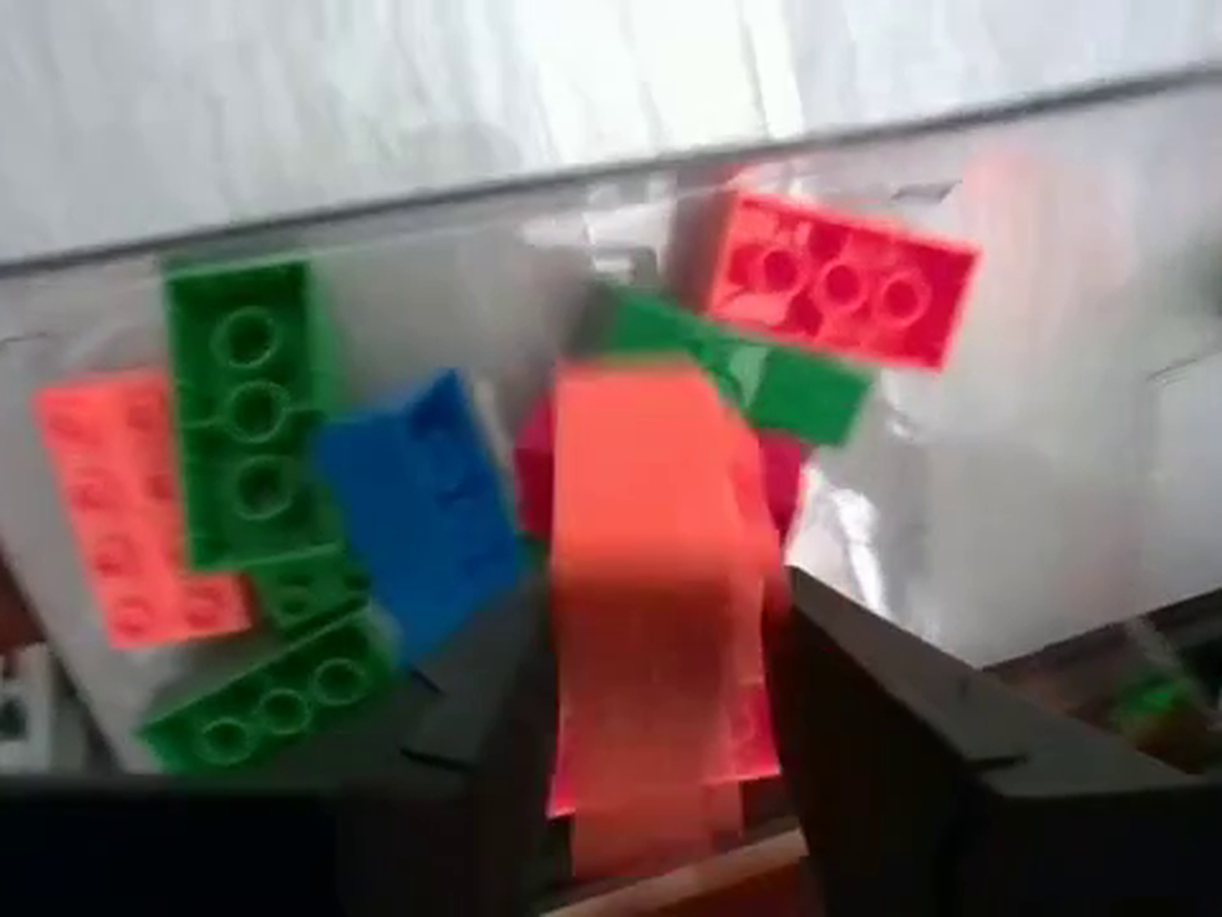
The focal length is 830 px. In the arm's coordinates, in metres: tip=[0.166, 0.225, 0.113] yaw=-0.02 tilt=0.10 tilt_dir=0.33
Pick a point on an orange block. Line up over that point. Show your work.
Orange block: at (647, 599)
Spot straight below the gripper: (676, 600)
Offset right in the picture: about -0.007 m
Offset up in the picture: about 0.009 m
Picture right, in the arm's axes = (cos(yaw), sin(yaw)) = (cos(-0.02), sin(-0.02)) = (1.000, -0.020)
Picture up, in the arm's axes = (-sin(yaw), cos(yaw)) = (0.020, 1.000)
Move = offset right * picture right + offset up * picture up = -0.007 * (1.000, -0.020) + 0.009 * (0.020, 1.000) = (-0.007, 0.009) m
Goal = tip + move = (0.166, 0.225) + (-0.007, 0.009) = (0.159, 0.234) m
Distance to move = sqrt((-0.007)^2 + 0.009^2) = 0.011 m
Lined up before the move (within 0.02 m)? 0.011 < 0.02, so yes
